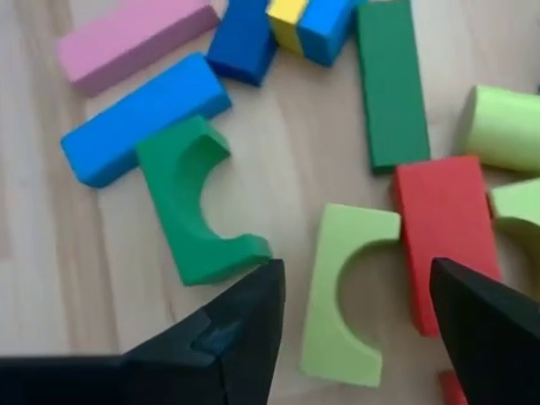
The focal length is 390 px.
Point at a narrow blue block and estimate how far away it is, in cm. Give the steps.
Position in the image: (184, 92)
Edge pixels: (72, 168), (215, 77)
Size in pixels = √((215 - 72)² + (168 - 77)²) = 169 px
True size ≈ 7.4 cm
Depth = focal length · true size / size in pixels = 390 · 7.4 / 169 = 17.1 cm
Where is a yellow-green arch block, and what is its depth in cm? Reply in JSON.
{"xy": [339, 359], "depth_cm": 13.1}
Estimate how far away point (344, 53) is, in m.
0.178
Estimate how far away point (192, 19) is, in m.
0.178
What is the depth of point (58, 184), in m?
0.184
